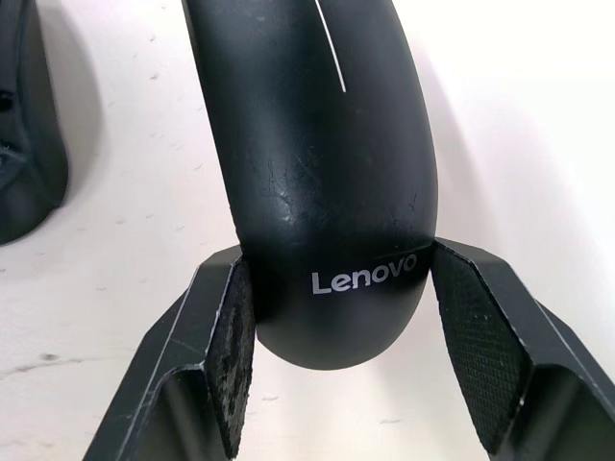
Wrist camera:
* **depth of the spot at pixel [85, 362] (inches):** 5.3
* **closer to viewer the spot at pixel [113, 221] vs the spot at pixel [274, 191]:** spot at pixel [274, 191]
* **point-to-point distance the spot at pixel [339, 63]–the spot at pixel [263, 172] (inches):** 1.2
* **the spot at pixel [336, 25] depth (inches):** 3.2
